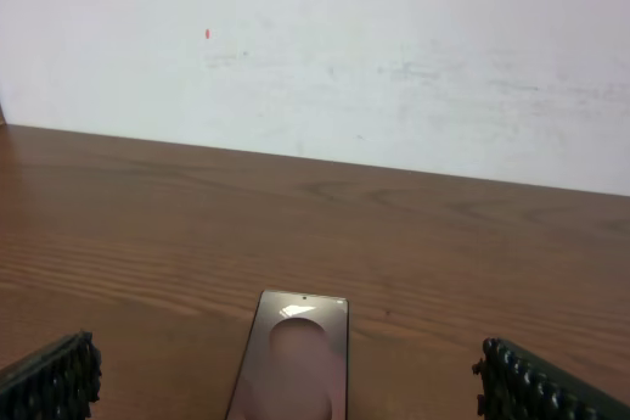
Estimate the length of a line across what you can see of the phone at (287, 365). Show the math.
Actual span ≈ 7.7 cm
Edges: (240, 364), (346, 367)
Apparent span = √((346 − 240)² + (367 − 364)²) = 106 px
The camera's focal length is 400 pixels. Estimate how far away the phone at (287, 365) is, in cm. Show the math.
Depth = focal length × actual span ÷ apparent span = 400 × 7.7 ÷ 106 = 29.1 cm
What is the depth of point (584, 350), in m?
0.325
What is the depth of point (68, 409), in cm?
8.5
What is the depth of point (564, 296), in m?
0.381
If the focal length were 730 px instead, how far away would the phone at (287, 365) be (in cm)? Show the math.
Depth = focal length × actual span ÷ apparent span = 730 × 7.7 ÷ 106 = 53.0 cm
